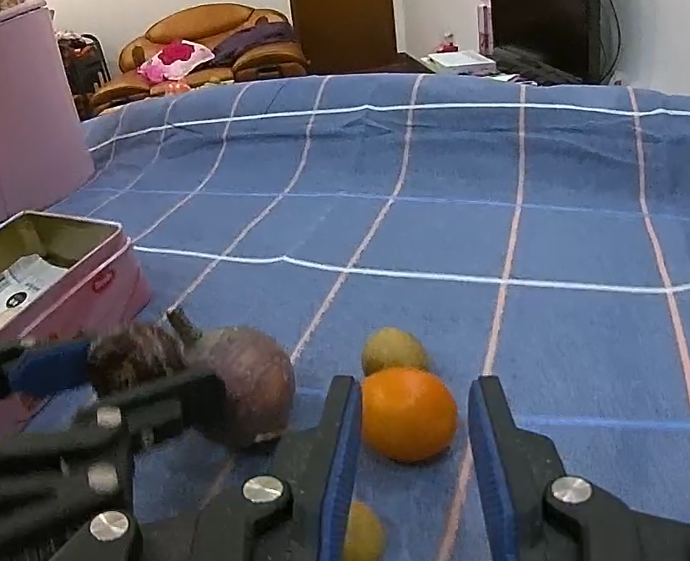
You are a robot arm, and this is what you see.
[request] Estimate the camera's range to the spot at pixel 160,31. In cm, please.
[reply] The camera is 345.8 cm from the spot at pixel 160,31.
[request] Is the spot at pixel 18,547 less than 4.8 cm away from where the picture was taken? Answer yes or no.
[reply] no
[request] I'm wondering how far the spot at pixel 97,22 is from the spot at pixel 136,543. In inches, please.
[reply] Roughly 185.2 in.
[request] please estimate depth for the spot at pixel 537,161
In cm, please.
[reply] It's about 34.7 cm away.
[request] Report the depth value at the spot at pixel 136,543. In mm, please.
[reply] Around 67 mm.
